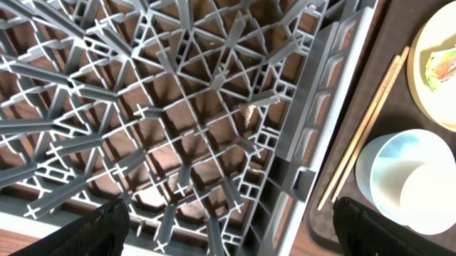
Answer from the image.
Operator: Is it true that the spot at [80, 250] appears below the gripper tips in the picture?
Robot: Yes.
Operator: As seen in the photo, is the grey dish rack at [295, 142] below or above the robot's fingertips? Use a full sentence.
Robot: The grey dish rack at [295, 142] appears above the robot's fingertips in the photo.
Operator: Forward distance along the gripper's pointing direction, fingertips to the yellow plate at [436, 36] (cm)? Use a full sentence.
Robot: Along the tool axis, the yellow plate at [436, 36] sits beyond the tool tip by 27.2 centimetres.
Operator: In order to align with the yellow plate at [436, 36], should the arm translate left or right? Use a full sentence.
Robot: The side of the gripper that the yellow plate at [436, 36] is on is the right.
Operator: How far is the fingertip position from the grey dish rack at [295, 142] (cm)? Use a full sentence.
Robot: The straight-line distance between the gripper tips and the grey dish rack at [295, 142] is 17.8 centimetres.
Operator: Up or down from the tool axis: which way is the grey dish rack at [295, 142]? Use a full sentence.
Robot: For pointing at the grey dish rack at [295, 142], the required vertical shift in the end effector's frame is down.
